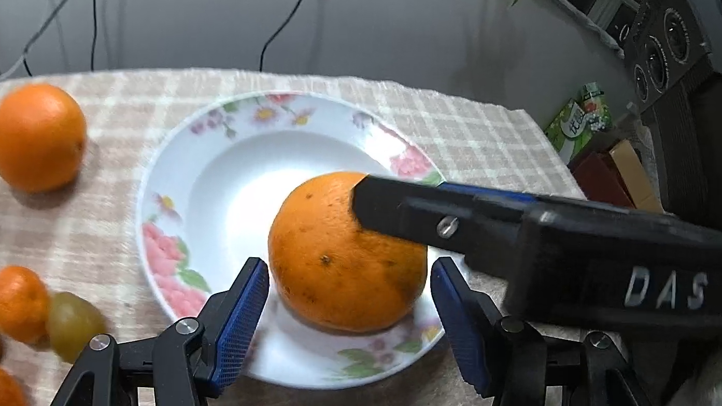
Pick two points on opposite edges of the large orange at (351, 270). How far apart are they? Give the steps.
Actual size: about 6.7 cm
Edges: (289, 196), (395, 322)
Apparent size = sqrt((395 - 289)^2 + (322 - 196)^2) = 165 px
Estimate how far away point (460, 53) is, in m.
0.50
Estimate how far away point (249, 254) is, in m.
0.16
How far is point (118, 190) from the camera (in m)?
0.16
